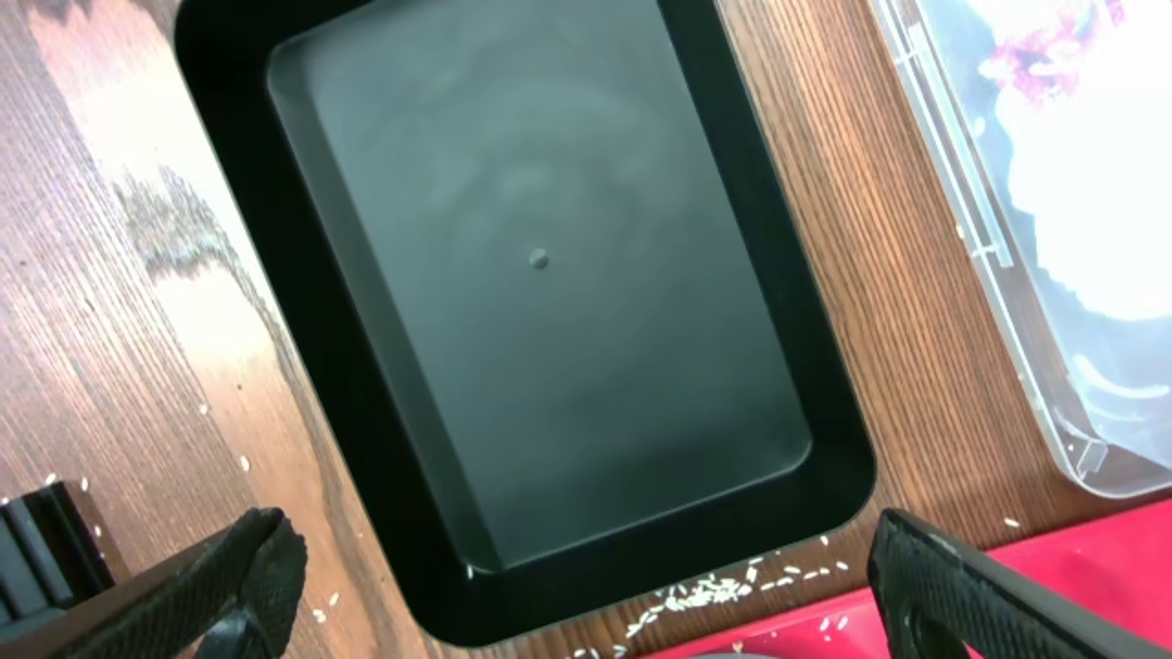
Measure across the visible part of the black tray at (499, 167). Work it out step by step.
Physical size: about 19.3 cm
Edge pixels: (297, 340), (773, 171)
Size in the image = sqrt((773 - 297)^2 + (340 - 171)^2) = 505 px
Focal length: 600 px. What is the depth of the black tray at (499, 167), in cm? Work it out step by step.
Distance = focal length * physical size / size in the image = 600 * 19.3 / 505 = 22.9 cm
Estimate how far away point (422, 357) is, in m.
0.263
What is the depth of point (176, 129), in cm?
26.1
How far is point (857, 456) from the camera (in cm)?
22.8
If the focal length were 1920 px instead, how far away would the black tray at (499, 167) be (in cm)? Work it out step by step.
Distance = focal length * physical size / size in the image = 1920 * 19.3 / 505 = 73.4 cm
